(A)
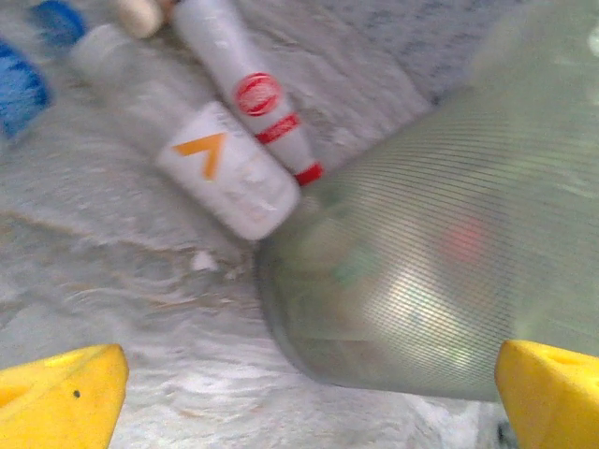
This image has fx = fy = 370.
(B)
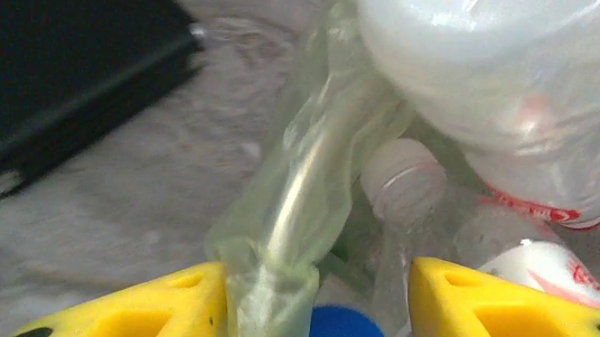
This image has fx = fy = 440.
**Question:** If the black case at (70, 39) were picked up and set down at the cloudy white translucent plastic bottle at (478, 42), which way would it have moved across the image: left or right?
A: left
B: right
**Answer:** B: right

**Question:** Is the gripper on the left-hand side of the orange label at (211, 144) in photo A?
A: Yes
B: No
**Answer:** B: No

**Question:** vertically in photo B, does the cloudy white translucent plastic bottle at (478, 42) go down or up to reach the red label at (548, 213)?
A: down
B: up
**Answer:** A: down

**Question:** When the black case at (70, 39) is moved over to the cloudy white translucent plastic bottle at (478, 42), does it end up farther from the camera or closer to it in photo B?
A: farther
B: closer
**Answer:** B: closer

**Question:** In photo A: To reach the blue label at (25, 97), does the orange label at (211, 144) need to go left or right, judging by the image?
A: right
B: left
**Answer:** B: left

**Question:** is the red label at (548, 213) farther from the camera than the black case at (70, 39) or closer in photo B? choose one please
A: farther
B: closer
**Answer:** B: closer

